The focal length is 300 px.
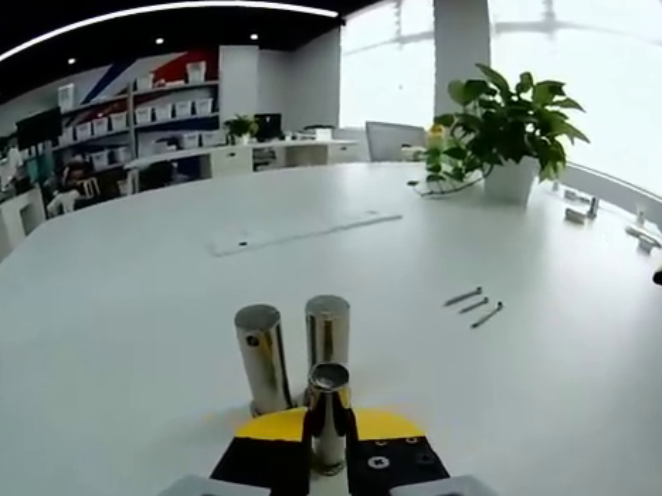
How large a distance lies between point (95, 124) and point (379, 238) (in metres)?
5.527

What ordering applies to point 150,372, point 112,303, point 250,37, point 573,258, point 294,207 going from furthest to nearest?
point 250,37, point 294,207, point 573,258, point 112,303, point 150,372

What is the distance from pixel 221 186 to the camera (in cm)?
73.5

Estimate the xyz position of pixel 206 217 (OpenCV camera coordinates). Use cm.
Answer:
(-21.1, -5.5, 48.0)

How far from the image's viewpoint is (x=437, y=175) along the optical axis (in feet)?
2.001

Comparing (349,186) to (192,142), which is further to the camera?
(192,142)

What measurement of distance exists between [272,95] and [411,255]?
5.968m

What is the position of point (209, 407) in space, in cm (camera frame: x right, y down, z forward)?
(-6.9, 8.9, 14.3)

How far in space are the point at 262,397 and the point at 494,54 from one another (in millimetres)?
3095

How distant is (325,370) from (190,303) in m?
0.183

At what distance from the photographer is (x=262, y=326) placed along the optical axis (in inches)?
4.59

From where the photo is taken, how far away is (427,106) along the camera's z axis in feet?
9.768

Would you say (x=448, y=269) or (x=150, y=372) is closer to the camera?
(x=150, y=372)

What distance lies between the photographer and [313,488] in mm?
103

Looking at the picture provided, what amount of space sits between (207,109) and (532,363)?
554.2 cm

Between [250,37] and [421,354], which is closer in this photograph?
[421,354]

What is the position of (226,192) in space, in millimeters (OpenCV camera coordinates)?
(-244, -135, 669)

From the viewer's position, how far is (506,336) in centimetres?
20.3

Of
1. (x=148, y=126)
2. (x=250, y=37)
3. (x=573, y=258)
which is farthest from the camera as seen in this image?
(x=250, y=37)

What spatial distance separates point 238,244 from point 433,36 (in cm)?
352.3

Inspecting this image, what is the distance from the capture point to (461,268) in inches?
12.28

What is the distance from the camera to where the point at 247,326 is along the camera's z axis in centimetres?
11.5

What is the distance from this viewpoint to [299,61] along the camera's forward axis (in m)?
5.055
